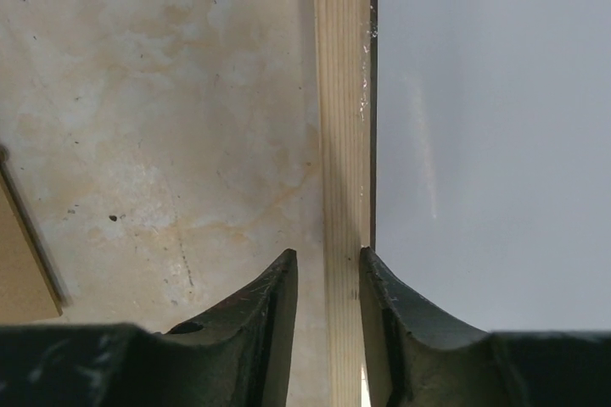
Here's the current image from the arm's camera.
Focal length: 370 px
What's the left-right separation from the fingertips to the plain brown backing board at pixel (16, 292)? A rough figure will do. left: 14 cm
